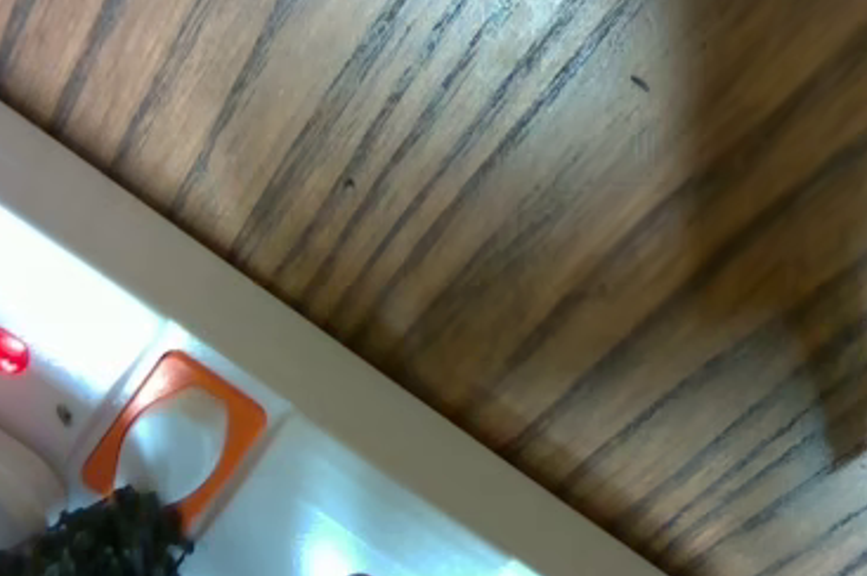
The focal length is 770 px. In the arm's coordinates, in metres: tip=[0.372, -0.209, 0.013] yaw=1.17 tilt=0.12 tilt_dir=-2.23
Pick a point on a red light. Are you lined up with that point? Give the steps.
Red light: pixel (1, 348)
Where the gripper would land: (566, 424)
Error right in the picture ≈ -0.069 m
Error up in the picture ≈ 0.021 m
Picture right, in the arm's axes = (cos(yaw), sin(yaw)) = (cos(1.17), sin(1.17)) = (0.390, 0.921)
Picture up, in the arm's axes = (-sin(yaw), cos(yaw)) = (-0.921, 0.390)
Move = error right × picture right + error up × picture up = -0.069 × (0.390, 0.921) + 0.021 × (-0.921, 0.390) = (-0.046, -0.055) m
Goal = tip + move = (0.372, -0.209) + (-0.046, -0.055) = (0.326, -0.264) m
Distance to move = √((-0.046)² + (-0.055)²) = 0.072 m
Lined up (within 0.02 m)? 0.072 ≥ 0.02, so no
